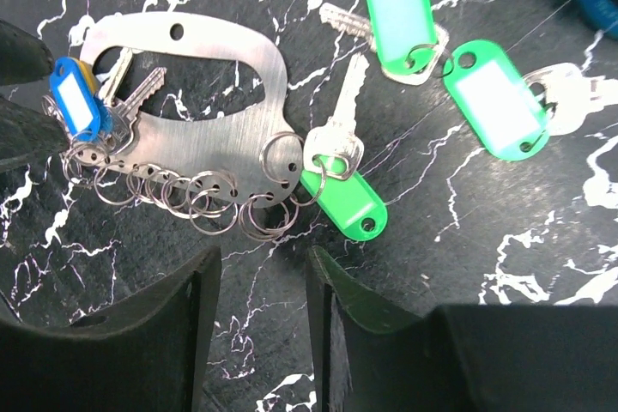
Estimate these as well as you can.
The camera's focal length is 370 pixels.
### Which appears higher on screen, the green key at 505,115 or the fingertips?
the green key at 505,115

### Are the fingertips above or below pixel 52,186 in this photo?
below

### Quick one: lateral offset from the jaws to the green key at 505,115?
right: 9 cm

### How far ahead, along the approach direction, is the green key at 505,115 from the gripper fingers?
3 cm

